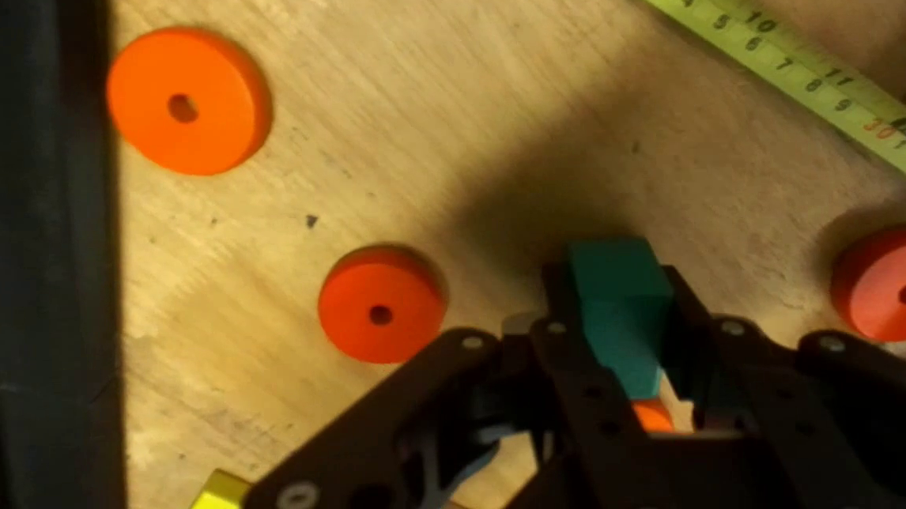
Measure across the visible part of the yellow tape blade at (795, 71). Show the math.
Actual span ≈ 1.3 cm
Edge pixels: (782, 92), (812, 47)
Span in the image = sqrt((812 - 782)^2 + (92 - 47)^2) = 54 px
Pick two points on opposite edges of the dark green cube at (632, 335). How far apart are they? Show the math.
Actual span ≈ 4.4 cm
Edge pixels: (613, 239), (645, 400)
Span in the image = sqrt((645 - 613)^2 + (400 - 239)^2) = 164 px
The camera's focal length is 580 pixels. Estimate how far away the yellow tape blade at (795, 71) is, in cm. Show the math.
Depth = focal length * actual span / span in the image = 580 * 1.3 / 54 = 14.0 cm
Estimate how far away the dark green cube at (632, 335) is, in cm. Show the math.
Depth = focal length * actual span / span in the image = 580 * 4.4 / 164 = 15.6 cm
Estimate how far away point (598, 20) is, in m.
0.14
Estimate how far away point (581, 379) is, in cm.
10.2
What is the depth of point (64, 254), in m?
0.15
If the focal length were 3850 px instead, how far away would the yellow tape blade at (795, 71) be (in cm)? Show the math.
Depth = focal length * actual span / span in the image = 3850 * 1.3 / 54 = 92.7 cm
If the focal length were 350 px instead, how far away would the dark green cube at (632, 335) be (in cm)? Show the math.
Depth = focal length * actual span / span in the image = 350 * 4.4 / 164 = 9.4 cm
